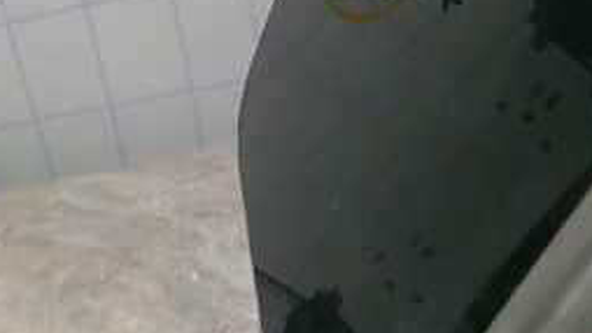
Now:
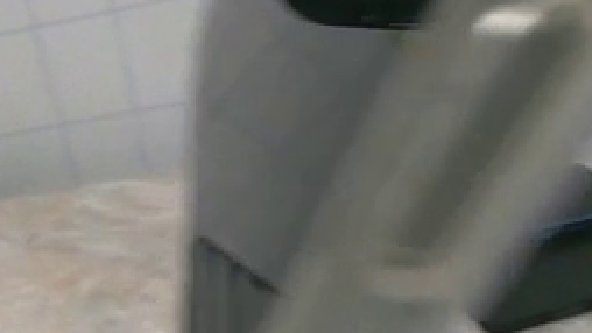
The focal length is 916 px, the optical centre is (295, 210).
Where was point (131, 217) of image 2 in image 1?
[106, 210]
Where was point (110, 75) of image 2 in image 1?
[84, 70]
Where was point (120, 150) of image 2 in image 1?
[96, 145]
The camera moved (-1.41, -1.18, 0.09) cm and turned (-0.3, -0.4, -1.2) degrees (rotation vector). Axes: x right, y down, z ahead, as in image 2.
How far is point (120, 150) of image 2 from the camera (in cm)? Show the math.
In image 1: (96, 145)
Lens distortion: small
With the camera's turn undone = (96, 145) rotated by (0.3, 0.4, 1.2) degrees = (104, 136)
Disparity in x = 104 - 120 = -16 px
Pixels from centre = 104 - 295 = -191 px
Depth = (focal length × move right - pixels from centre × move ahead) / disparity = (916 × (-1.41) - (-191) × 0.09) / (-16) = (-1291.56 - (-17.19)) / (-16) = -1274.37 / (-16) = 79.6 cm
